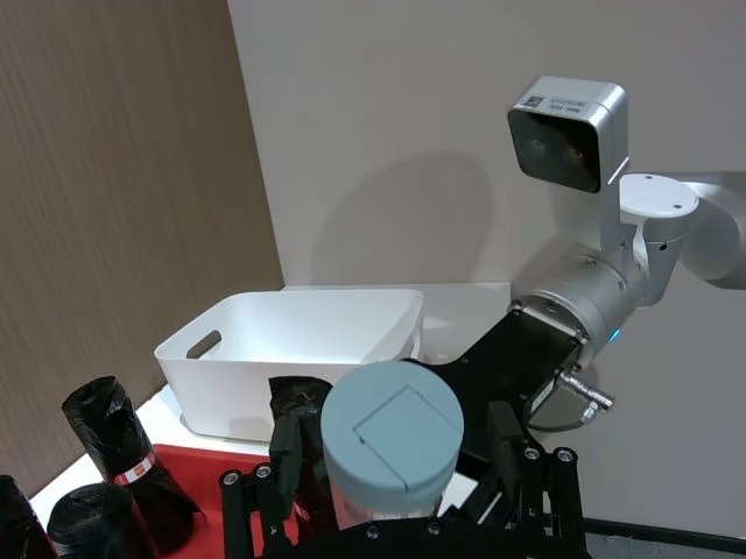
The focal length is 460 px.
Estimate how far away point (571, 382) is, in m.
0.239
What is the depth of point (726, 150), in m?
0.760
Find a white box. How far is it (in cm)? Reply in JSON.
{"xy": [254, 338], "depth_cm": 69.3}
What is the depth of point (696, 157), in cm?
77.2
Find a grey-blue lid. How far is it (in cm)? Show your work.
Position in the image: (392, 418)
Edge pixels: (392, 361), (392, 511)
Apparent size = 511 - 361 = 150 px
Real size ~ 5.1 cm
Distance from the camera = focal length * real size / apparent size = 460 * 5.1 / 150 = 15.6 cm
